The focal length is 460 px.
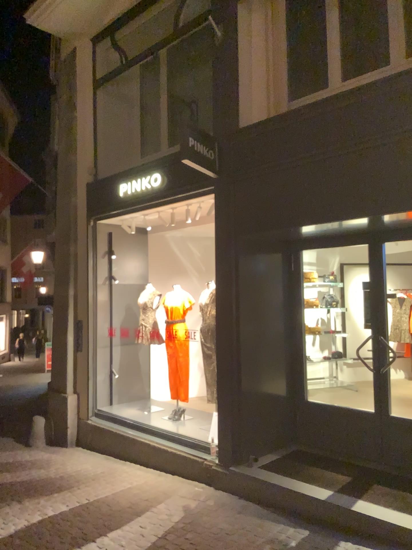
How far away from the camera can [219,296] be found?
4570mm

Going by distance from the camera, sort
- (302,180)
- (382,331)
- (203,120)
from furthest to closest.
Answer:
1. (203,120)
2. (382,331)
3. (302,180)

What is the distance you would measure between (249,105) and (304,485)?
11.9ft

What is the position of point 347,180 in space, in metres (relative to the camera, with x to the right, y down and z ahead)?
(1.15, -0.72, 3.72)

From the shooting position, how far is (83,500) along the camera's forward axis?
14.3ft

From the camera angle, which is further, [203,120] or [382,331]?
[203,120]

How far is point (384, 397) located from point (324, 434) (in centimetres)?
76

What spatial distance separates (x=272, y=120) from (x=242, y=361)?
2.30m

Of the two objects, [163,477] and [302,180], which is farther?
[163,477]

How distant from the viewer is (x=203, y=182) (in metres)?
4.78

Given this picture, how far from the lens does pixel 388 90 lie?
11.5 feet

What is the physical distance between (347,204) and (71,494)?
379cm

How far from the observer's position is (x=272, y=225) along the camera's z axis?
4285 millimetres

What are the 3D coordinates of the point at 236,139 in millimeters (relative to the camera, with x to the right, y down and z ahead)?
(306, -1279, 4555)

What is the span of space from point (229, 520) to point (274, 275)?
7.72 feet

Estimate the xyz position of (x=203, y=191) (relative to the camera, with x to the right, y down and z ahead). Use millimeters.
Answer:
(-13, -802, 4754)

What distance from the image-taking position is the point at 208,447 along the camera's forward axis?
481cm

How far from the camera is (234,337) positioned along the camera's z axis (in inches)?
177

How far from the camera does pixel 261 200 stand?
171 inches

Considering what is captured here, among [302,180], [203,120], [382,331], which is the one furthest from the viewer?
[203,120]

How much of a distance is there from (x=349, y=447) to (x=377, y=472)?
1.41 feet

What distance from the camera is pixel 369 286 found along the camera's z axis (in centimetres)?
450
